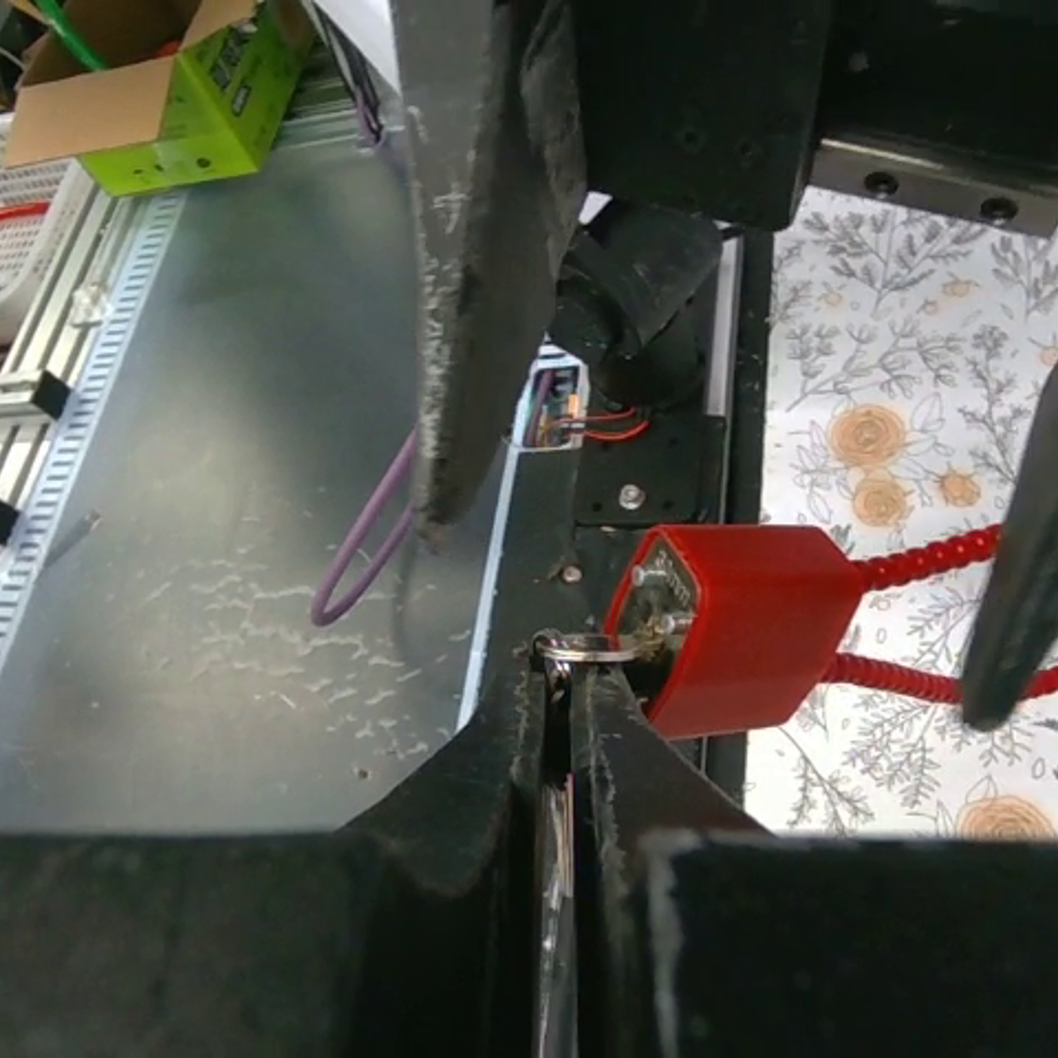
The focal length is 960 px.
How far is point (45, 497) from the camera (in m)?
0.68
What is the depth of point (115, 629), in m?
0.61
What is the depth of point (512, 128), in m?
0.13
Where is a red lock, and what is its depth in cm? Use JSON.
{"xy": [735, 594], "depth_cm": 13.2}
